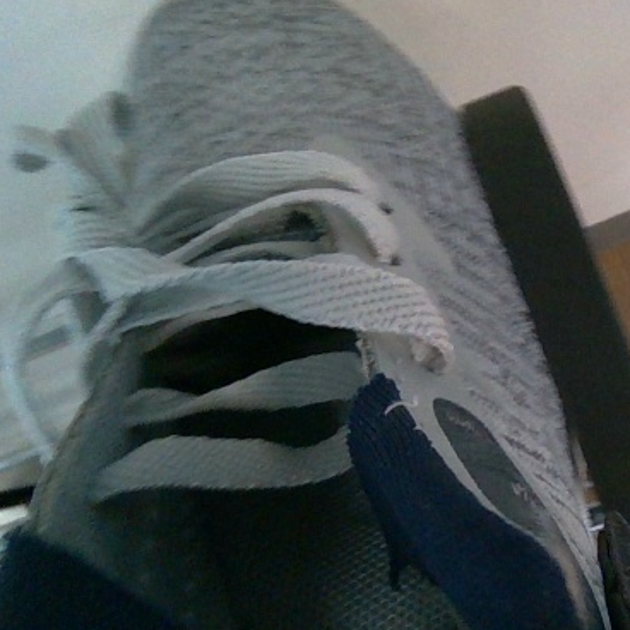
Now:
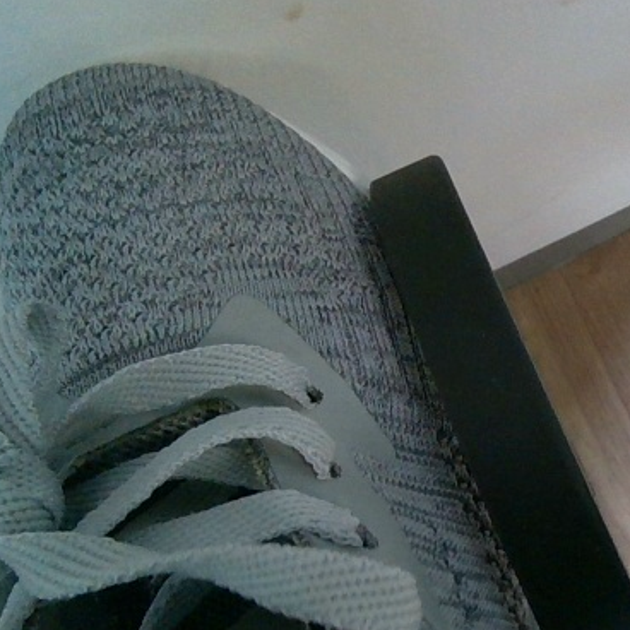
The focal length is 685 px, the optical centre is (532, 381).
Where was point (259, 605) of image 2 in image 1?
on the gripper
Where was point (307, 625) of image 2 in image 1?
on the gripper
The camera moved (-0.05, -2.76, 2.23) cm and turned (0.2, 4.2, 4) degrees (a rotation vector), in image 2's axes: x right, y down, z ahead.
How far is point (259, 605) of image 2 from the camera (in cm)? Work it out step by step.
In image 1: it moves with the camera, so can't triangulate
Depth ≈ 7.3 cm
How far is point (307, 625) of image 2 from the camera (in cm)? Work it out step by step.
In image 1: it moves with the camera, so can't triangulate
Depth ≈ 7.2 cm
